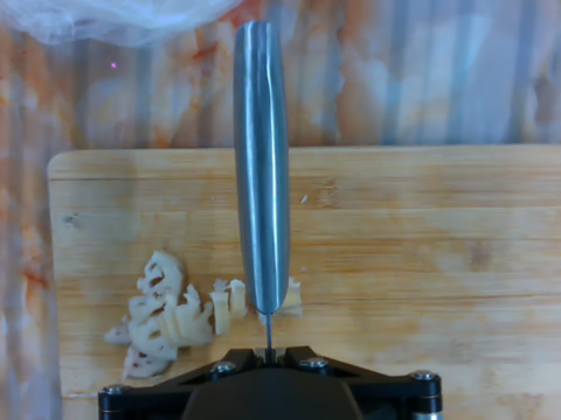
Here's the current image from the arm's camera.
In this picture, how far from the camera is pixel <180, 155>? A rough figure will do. approximately 328 mm
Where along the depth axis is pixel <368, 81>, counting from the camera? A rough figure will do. approximately 340 mm
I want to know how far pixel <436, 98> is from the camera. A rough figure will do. approximately 342 mm
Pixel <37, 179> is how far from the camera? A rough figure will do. approximately 345 mm
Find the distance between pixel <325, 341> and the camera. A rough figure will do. approximately 339 mm
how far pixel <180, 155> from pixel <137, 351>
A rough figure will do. approximately 127 mm
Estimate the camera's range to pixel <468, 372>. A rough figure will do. approximately 342 mm
